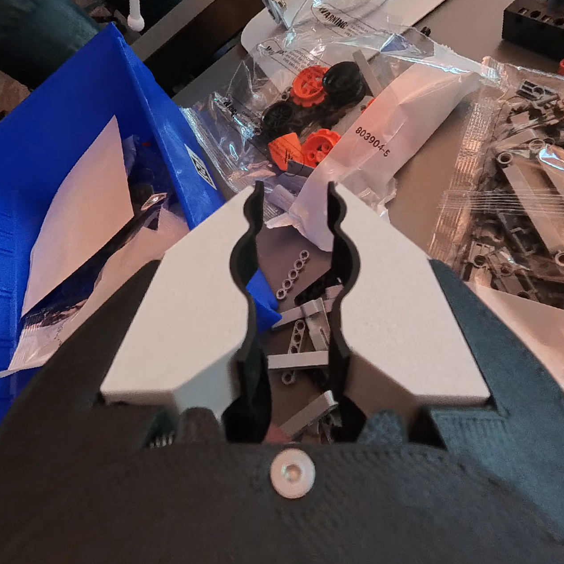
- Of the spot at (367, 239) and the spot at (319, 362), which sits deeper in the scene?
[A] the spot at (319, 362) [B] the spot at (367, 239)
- [A] the spot at (319, 362)
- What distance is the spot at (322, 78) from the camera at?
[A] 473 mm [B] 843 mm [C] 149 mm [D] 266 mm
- [D] 266 mm
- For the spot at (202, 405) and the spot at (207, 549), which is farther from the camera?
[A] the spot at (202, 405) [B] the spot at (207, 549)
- [A] the spot at (202, 405)
